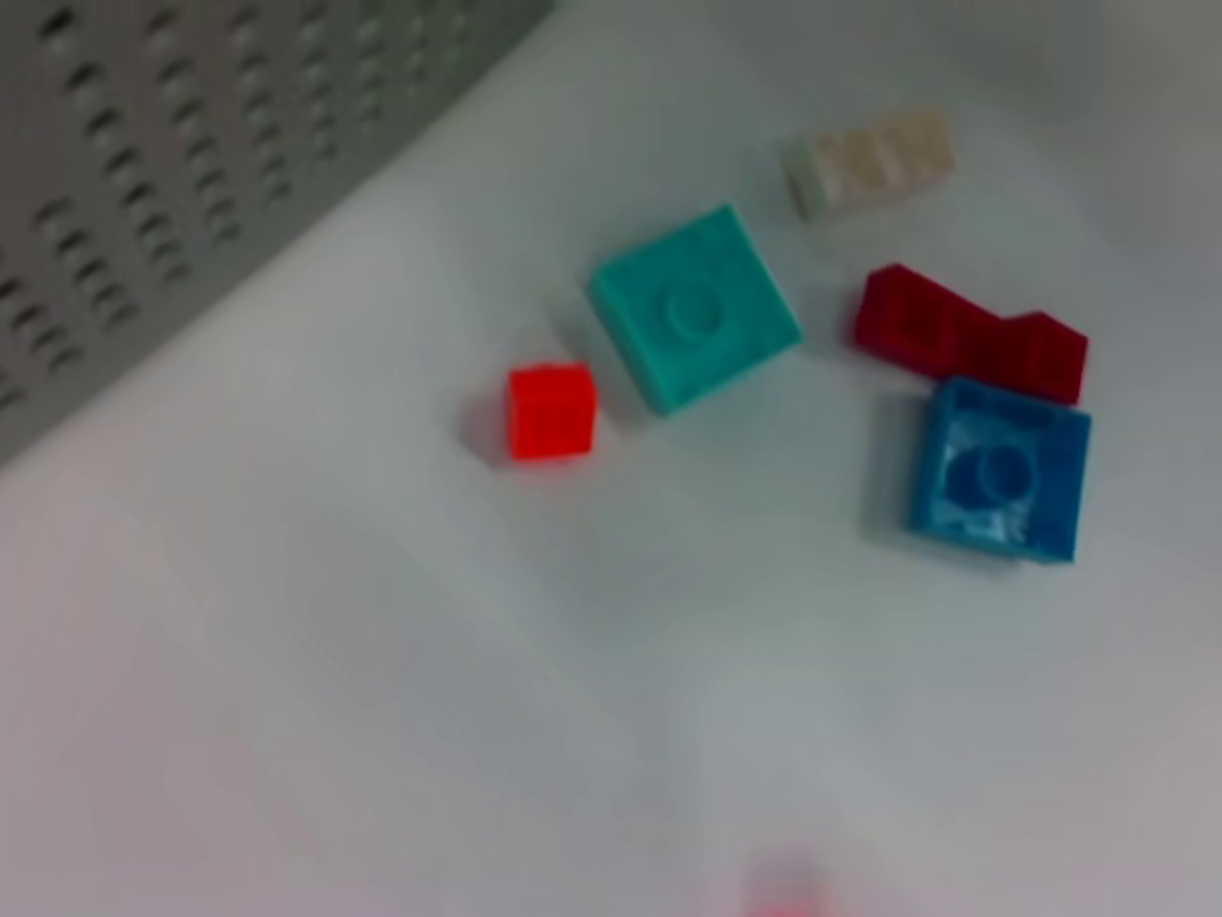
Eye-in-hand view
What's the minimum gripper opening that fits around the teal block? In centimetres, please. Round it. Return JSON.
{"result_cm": 3}
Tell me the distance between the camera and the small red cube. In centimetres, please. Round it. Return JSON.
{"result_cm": 22}
